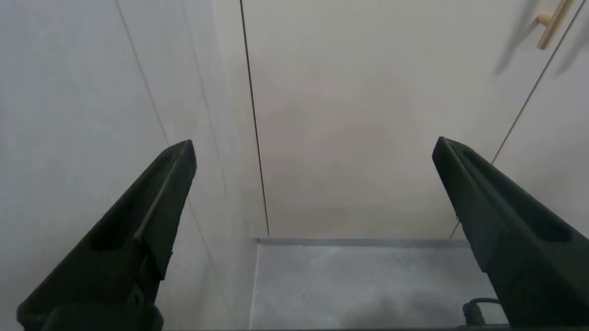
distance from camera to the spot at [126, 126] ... 19.0 cm
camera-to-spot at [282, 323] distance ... 71.3 cm
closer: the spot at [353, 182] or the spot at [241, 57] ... The spot at [241, 57]
